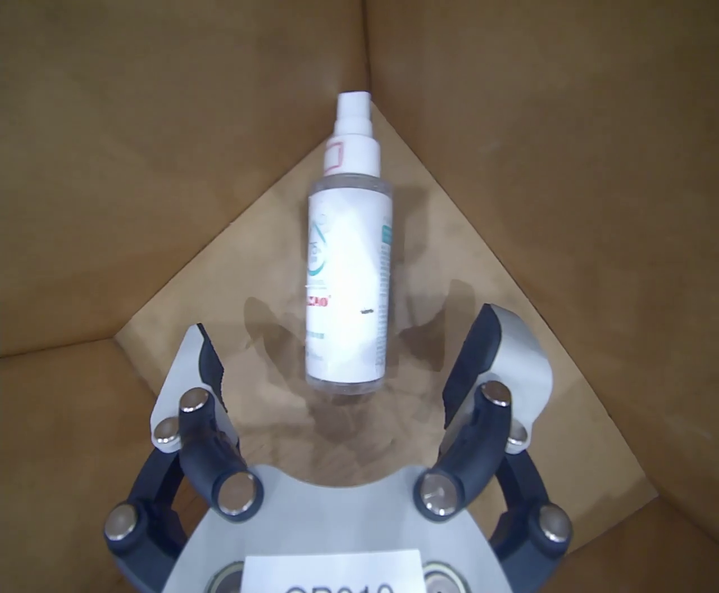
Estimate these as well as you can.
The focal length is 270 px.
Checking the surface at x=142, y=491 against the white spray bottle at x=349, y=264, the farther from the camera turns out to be the white spray bottle at x=349, y=264.
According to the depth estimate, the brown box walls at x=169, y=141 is 10.5 cm from the camera.
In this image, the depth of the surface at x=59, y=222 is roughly 10.2 cm.
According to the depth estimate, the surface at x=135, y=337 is 17.5 cm from the camera.
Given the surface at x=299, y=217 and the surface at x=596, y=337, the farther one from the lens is the surface at x=299, y=217.
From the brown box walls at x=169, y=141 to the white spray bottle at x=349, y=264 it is 8.7 cm.
